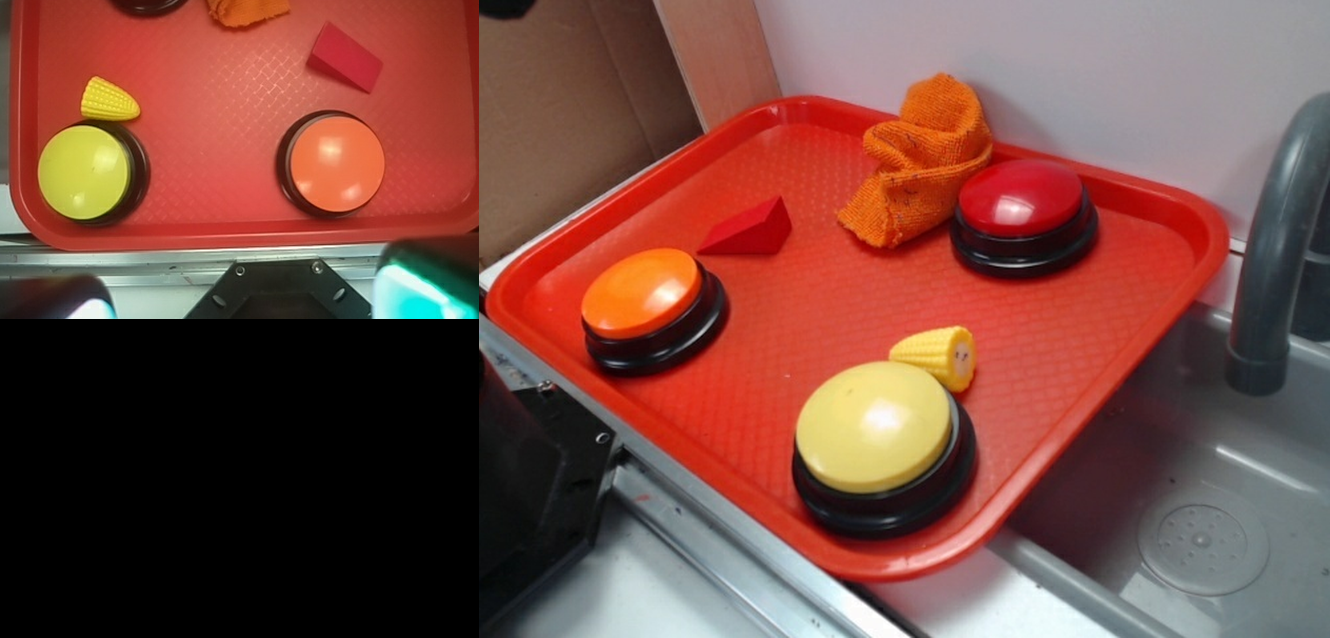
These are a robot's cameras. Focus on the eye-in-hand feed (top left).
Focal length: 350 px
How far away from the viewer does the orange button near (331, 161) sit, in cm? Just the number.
27.6
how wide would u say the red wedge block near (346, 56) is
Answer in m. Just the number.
0.035
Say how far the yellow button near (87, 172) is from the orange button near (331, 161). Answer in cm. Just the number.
18.7
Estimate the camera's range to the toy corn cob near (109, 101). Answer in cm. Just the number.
27.7
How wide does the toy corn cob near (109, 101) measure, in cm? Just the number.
2.9
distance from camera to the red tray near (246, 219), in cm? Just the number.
29.8
